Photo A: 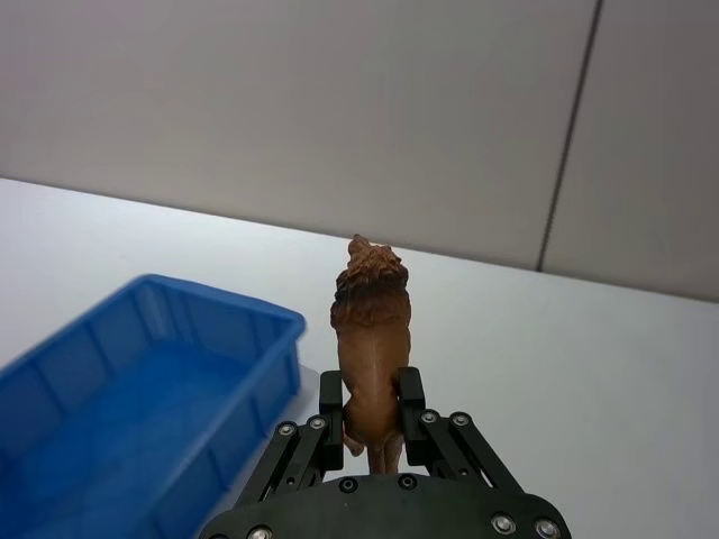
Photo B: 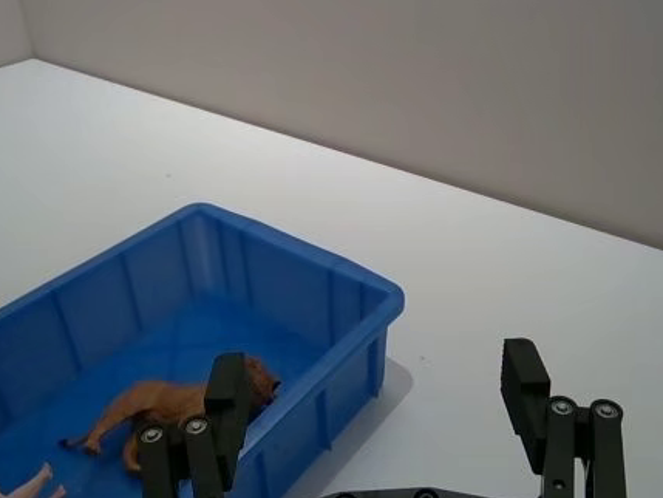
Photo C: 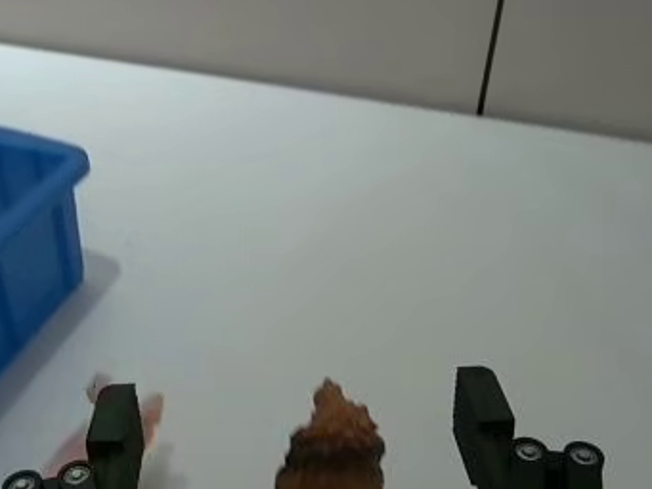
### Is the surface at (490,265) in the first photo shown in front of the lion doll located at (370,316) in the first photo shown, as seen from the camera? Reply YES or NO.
NO

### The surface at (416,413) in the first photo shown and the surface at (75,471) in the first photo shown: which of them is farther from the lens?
surface at (75,471) in the first photo shown

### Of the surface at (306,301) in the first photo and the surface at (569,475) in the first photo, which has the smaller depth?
surface at (569,475) in the first photo

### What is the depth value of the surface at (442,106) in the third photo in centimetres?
55.9

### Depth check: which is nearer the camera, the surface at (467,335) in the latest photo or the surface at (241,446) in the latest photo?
surface at (241,446) in the latest photo

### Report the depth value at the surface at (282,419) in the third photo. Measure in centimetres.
32.1

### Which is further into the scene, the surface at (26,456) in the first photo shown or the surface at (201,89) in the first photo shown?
surface at (201,89) in the first photo shown

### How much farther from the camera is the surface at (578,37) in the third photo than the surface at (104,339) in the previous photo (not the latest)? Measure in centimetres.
10.4

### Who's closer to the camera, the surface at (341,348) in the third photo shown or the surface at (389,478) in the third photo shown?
surface at (389,478) in the third photo shown

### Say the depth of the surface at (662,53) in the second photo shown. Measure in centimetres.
42.6

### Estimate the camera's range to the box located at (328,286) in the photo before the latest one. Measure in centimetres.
37.9

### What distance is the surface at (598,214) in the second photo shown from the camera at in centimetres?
51.9

